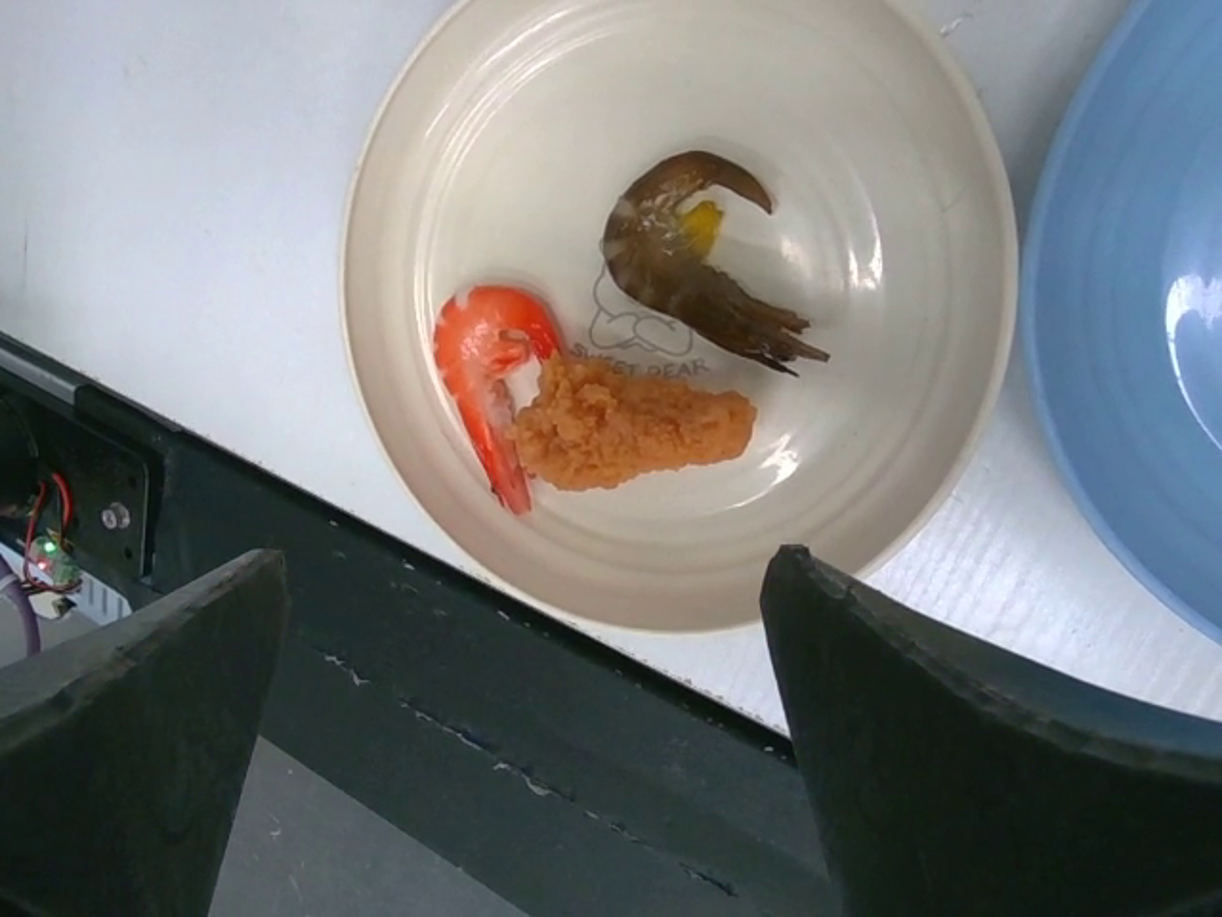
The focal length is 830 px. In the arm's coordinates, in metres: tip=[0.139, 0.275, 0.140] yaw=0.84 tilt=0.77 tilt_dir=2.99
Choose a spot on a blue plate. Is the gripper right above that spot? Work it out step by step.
Blue plate: pixel (1180, 287)
Spot straight below the gripper: (695, 448)
Offset right in the image ~ 0.109 m
Offset up in the image ~ 0.046 m
Image right, in the arm's axes = (cos(yaw), sin(yaw)) = (cos(0.84), sin(0.84)) = (0.667, 0.745)
Image up, in the arm's axes = (-sin(yaw), cos(yaw)) = (-0.745, 0.667)
Move = offset right * image right + offset up * image up = 0.109 * (0.667, 0.745) + 0.046 * (-0.745, 0.667) = (0.038, 0.112) m
New position = tip + move = (0.139, 0.275) + (0.038, 0.112) = (0.177, 0.387) m
Length of the move = sqrt(0.038**2 + 0.112**2) = 0.118 m
Lined up (within 0.02 m)? 0.118 >= 0.02, so no
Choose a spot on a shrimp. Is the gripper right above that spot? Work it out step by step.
Shrimp: pixel (657, 237)
Spot straight below the gripper: (695, 448)
Offset right in the image ~ -0.019 m
Offset up in the image ~ 0.058 m
Image right, in the arm's axes = (cos(yaw), sin(yaw)) = (cos(0.84), sin(0.84)) = (0.667, 0.745)
Image up, in the arm's axes = (-sin(yaw), cos(yaw)) = (-0.745, 0.667)
Move = offset right * image right + offset up * image up = -0.019 * (0.667, 0.745) + 0.058 * (-0.745, 0.667) = (-0.056, 0.025) m
New position = tip + move = (0.139, 0.275) + (-0.056, 0.025) = (0.083, 0.300) m
Length of the move = sqrt((-0.056)**2 + 0.025**2) = 0.061 m
Lined up (within 0.02 m)? 0.061 >= 0.02, so no
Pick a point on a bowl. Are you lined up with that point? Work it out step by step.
Bowl: pixel (556, 90)
Spot straight below the gripper: (695, 448)
Offset right in the image ~ -0.053 m
Offset up in the image ~ 0.101 m
Image right, in the arm's axes = (cos(yaw), sin(yaw)) = (cos(0.84), sin(0.84)) = (0.667, 0.745)
Image up, in the arm's axes = (-sin(yaw), cos(yaw)) = (-0.745, 0.667)
Move = offset right * image right + offset up * image up = -0.053 * (0.667, 0.745) + 0.101 * (-0.745, 0.667) = (-0.111, 0.028) m
New position = tip + move = (0.139, 0.275) + (-0.111, 0.028) = (0.028, 0.303) m
Length of the move = sqrt((-0.111)**2 + 0.028**2) = 0.114 m
Lined up (within 0.02 m)? 0.114 >= 0.02, so no
